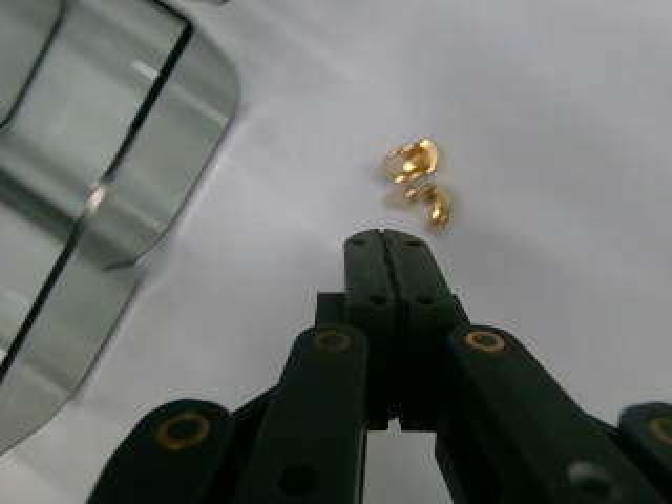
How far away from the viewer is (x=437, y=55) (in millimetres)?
127

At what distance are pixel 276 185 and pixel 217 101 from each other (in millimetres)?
30

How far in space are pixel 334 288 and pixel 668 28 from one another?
11.5 cm

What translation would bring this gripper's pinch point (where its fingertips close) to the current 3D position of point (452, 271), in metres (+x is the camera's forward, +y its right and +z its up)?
(0.019, 0.023, 0.001)

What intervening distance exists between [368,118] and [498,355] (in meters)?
0.084

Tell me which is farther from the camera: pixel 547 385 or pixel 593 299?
pixel 593 299

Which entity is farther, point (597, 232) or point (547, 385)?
point (597, 232)

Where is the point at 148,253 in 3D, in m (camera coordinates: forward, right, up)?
(0.141, -0.057, 0.000)

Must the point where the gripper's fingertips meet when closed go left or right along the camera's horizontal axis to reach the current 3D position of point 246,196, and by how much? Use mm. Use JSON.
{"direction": "left", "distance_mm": 37}

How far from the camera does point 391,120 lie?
13.0 centimetres

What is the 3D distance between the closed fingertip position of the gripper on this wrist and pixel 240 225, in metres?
0.048

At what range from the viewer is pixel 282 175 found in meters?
0.134

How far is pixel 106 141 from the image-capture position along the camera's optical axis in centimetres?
13.8

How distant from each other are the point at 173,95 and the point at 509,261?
0.109 metres

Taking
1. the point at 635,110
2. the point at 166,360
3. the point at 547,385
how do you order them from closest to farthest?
1. the point at 547,385
2. the point at 635,110
3. the point at 166,360

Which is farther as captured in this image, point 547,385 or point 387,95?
point 387,95

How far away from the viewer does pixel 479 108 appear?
0.127 meters

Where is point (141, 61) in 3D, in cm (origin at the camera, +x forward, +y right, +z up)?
(13.5, -5.7, 5.6)

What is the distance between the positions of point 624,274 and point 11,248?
0.605ft

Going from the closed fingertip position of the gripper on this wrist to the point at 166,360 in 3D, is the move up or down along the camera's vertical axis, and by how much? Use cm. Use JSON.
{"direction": "down", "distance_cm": 2.7}

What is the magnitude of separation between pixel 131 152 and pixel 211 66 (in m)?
0.035

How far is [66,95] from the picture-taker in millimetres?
138

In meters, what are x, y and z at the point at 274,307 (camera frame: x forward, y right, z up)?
(0.138, -0.019, -0.017)

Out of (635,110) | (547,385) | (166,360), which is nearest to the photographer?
(547,385)

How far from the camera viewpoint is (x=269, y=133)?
13.3cm

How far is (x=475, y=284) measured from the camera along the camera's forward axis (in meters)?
0.131

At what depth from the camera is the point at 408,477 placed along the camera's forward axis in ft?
0.455
